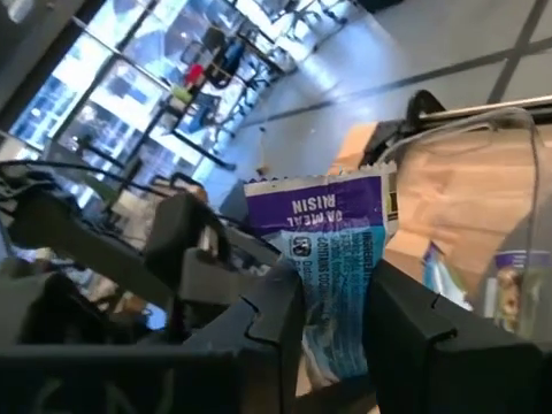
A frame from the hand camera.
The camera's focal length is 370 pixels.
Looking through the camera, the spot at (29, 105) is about 4.043 m away.
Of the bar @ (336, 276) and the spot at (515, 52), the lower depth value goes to the bar @ (336, 276).
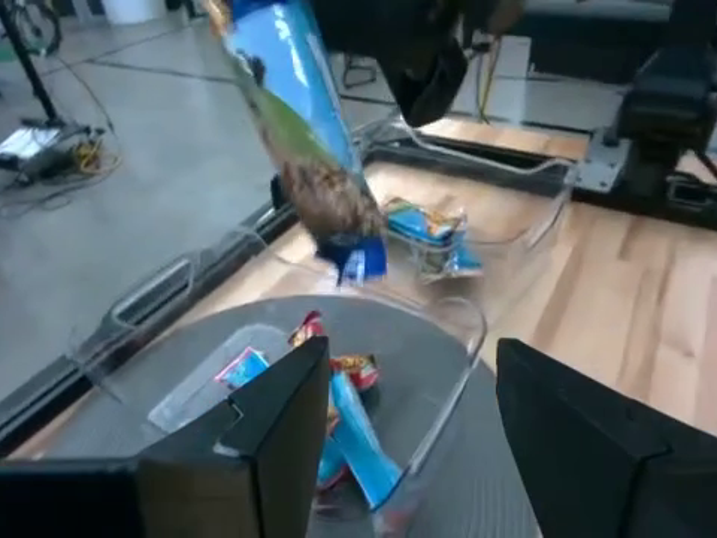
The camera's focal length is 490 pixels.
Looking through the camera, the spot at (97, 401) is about 0.419 m away.
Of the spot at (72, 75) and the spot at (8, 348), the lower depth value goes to the spot at (8, 348).
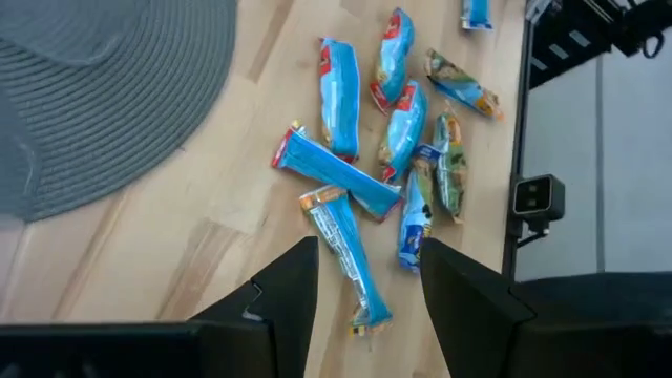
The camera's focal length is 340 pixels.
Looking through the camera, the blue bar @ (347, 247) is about 0.278 m away.
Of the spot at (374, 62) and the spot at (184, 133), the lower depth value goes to the spot at (184, 133).
